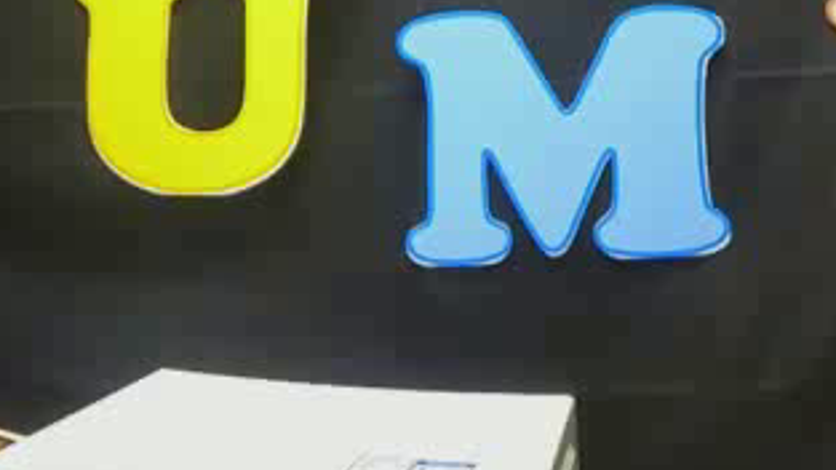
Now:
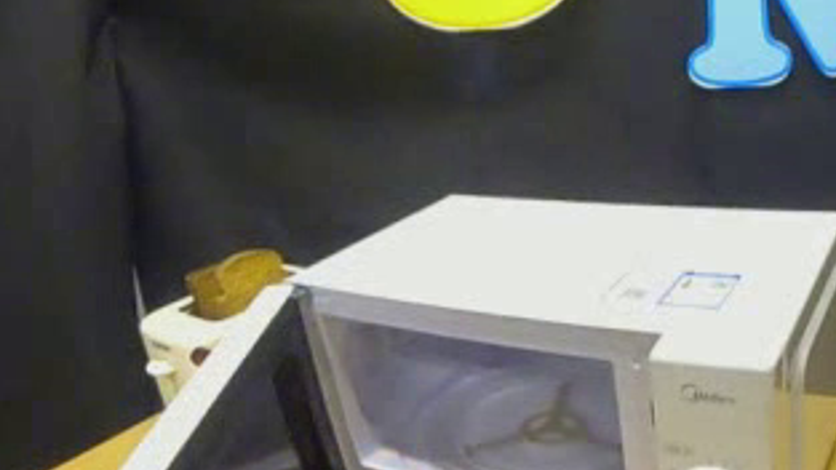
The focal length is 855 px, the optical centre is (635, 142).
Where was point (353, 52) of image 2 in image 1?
[58, 207]
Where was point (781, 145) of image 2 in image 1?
[500, 324]
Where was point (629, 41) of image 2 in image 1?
[344, 214]
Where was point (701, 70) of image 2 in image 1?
[418, 248]
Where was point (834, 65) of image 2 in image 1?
[554, 245]
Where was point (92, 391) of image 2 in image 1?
out of view
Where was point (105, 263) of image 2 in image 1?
out of view
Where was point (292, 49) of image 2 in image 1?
out of view
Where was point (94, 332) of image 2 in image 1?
out of view
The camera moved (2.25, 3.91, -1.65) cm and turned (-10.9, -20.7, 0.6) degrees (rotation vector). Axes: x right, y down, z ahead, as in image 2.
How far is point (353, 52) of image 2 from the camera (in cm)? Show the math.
In image 1: (58, 207)
Lens distortion: too large to triangulate
Depth by eye ≈ 104.6 cm
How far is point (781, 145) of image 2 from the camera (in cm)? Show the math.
In image 1: (500, 324)
Lens distortion: too large to triangulate
Depth by eye ≈ 92.3 cm
